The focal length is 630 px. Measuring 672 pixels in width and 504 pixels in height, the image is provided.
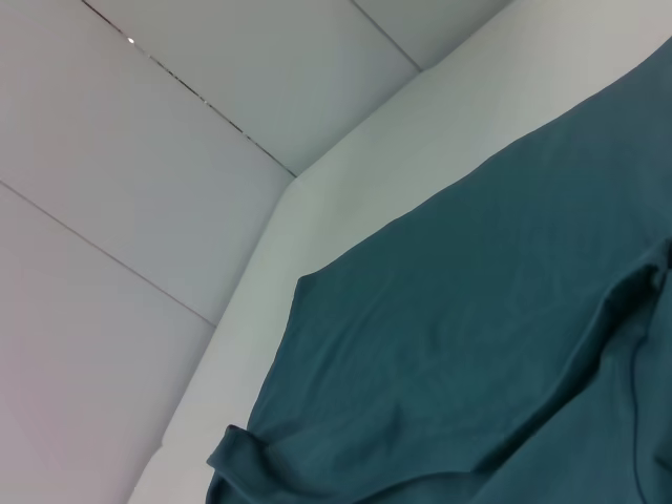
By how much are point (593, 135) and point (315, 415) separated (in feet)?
1.113

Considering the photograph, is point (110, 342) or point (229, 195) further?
point (229, 195)

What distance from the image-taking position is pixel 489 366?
43.1cm

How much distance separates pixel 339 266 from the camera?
0.775m

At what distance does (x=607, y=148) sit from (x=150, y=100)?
34.21 inches

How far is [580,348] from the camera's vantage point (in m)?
0.353

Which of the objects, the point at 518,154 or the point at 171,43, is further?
the point at 171,43

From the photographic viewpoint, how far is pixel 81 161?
40.23 inches

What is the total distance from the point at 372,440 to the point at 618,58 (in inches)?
15.24

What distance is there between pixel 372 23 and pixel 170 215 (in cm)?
45.6

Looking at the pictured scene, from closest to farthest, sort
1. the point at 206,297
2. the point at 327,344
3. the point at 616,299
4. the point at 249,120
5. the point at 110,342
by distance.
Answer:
1. the point at 616,299
2. the point at 327,344
3. the point at 110,342
4. the point at 206,297
5. the point at 249,120

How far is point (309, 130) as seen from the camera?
3.891 ft

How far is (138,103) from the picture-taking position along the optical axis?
3.675ft

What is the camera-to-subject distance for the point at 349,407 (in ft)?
1.790

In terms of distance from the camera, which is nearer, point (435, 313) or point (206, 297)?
point (435, 313)

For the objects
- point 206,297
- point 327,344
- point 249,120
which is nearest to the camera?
point 327,344

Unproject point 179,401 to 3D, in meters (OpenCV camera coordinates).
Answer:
(-0.246, 0.221, 0.963)

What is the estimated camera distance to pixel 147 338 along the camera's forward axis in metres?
0.977

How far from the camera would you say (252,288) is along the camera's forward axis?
1.026 m

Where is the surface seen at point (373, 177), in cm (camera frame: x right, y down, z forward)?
(4.3, -10.7, 88.8)

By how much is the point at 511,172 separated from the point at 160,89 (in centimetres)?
78.6

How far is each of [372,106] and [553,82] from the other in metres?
0.506

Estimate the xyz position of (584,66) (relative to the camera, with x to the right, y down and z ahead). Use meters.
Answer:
(0.225, -0.175, 0.598)
